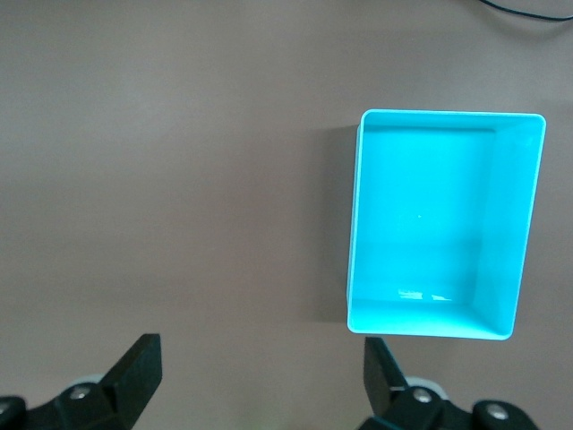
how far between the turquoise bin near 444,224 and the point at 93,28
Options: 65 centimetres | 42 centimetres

65 centimetres

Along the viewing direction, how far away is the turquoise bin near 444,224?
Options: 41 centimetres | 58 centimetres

58 centimetres

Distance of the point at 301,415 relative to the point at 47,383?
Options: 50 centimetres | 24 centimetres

50 centimetres

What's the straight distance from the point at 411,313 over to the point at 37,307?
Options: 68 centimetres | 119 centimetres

68 centimetres

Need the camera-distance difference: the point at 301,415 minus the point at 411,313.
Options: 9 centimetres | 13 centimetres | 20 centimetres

9 centimetres

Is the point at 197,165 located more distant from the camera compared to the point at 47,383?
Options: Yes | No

No

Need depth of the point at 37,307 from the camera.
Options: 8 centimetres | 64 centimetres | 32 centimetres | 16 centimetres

64 centimetres

